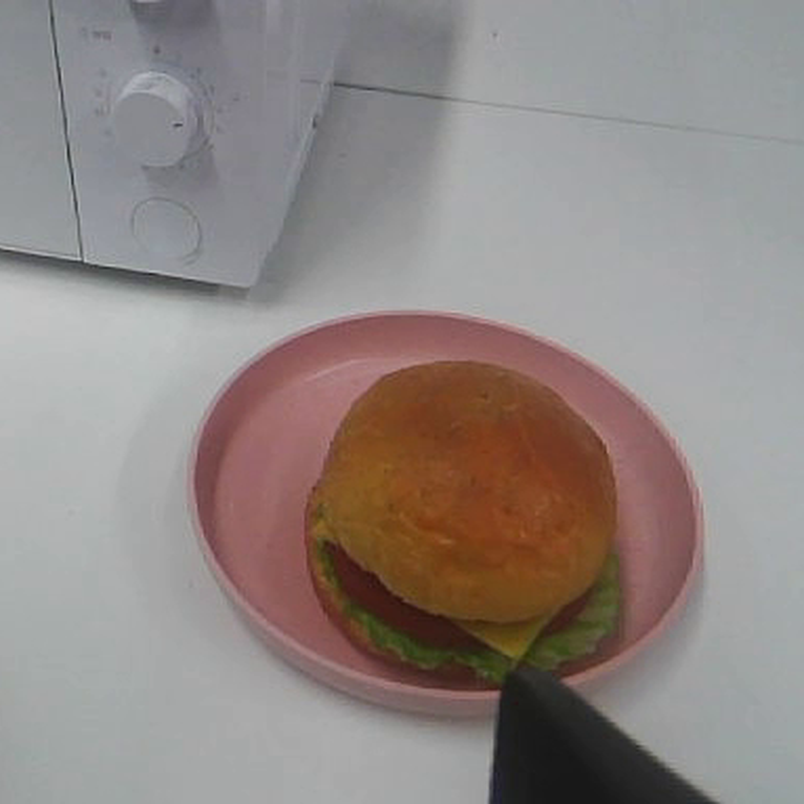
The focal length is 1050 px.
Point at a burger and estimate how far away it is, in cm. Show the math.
Location: (462, 509)
Endpoints: (461, 362), (461, 676)
Size in pixels = 676 - 362 = 314 px
Actual size ≈ 11.1 cm
Distance from the camera = focal length · actual size / size in pixels = 1050 · 11.1 / 314 = 37.1 cm
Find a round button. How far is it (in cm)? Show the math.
Location: (168, 229)
Endpoints: (133, 228), (200, 228)
Size in pixels = 200 - 133 = 67 px
Actual size ≈ 3.4 cm
Distance from the camera = focal length · actual size / size in pixels = 1050 · 3.4 / 67 = 53.3 cm
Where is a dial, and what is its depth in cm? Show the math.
Location: (158, 116)
Endpoints: (123, 86), (190, 152)
Size in pixels = √((190 - 123)² + (152 - 86)²) = 94 px
Actual size ≈ 3.9 cm
Distance from the camera = focal length · actual size / size in pixels = 1050 · 3.9 / 94 = 43.6 cm
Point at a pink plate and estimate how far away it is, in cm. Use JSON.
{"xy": [271, 420], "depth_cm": 47.1}
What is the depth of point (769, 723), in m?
0.38
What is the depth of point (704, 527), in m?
0.40
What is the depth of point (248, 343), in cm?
51.7
